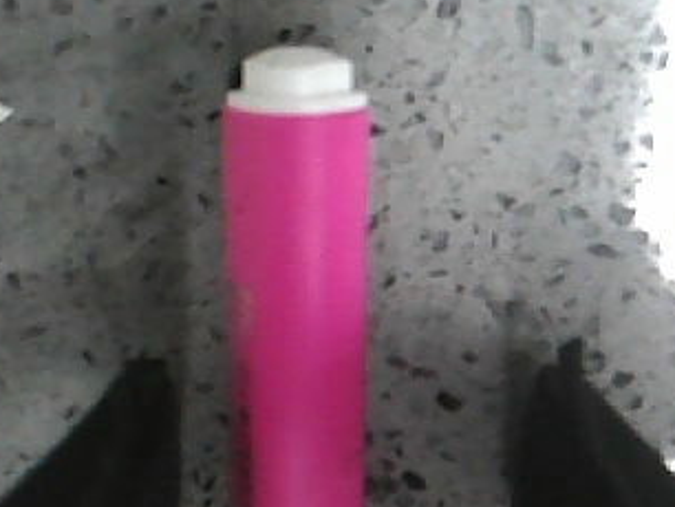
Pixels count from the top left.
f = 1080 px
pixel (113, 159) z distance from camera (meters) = 0.13
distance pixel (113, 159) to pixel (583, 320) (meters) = 0.06
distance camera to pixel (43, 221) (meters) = 0.13
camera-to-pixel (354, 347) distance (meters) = 0.12
